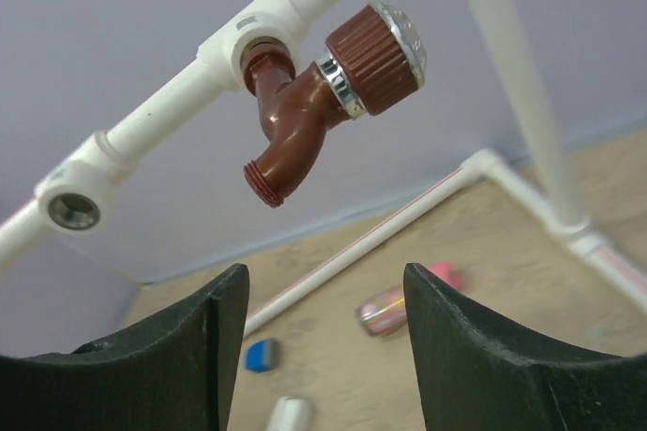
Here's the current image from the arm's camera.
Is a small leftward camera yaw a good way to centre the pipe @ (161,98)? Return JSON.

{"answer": "yes"}

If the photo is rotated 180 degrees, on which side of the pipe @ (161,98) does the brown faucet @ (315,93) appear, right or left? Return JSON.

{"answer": "left"}

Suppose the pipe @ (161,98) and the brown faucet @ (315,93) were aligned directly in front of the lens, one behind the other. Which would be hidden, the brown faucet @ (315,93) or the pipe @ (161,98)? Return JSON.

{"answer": "the pipe"}

